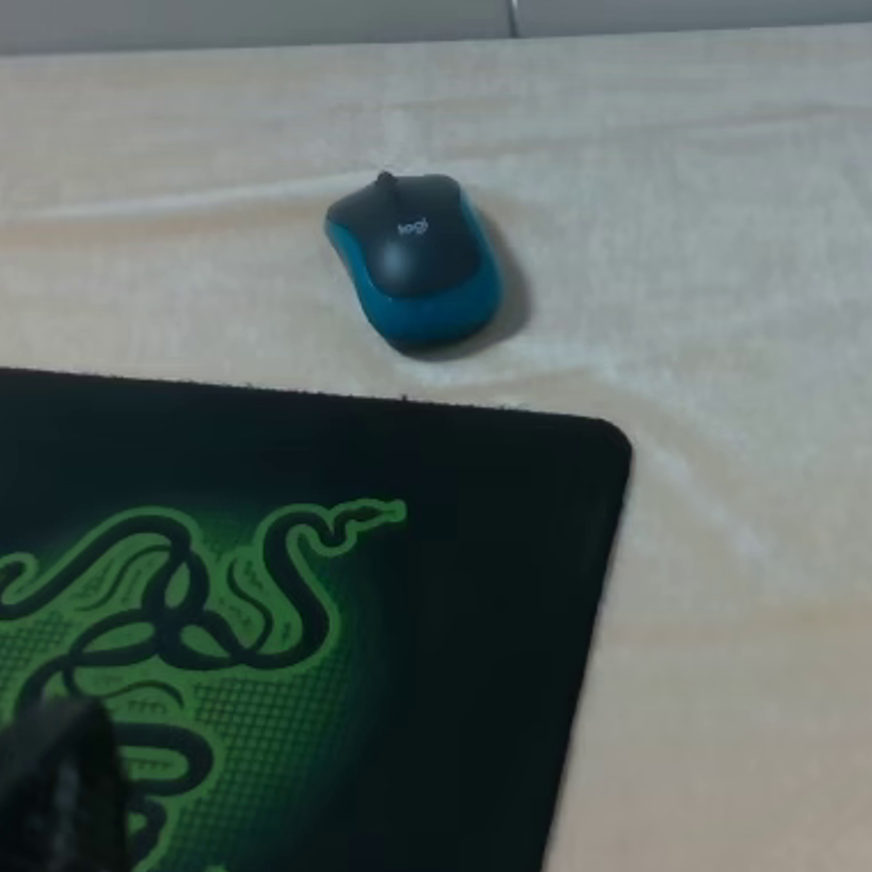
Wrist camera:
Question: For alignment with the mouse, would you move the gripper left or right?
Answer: Left

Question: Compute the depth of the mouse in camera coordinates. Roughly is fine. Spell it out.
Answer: Five hundred nine millimetres

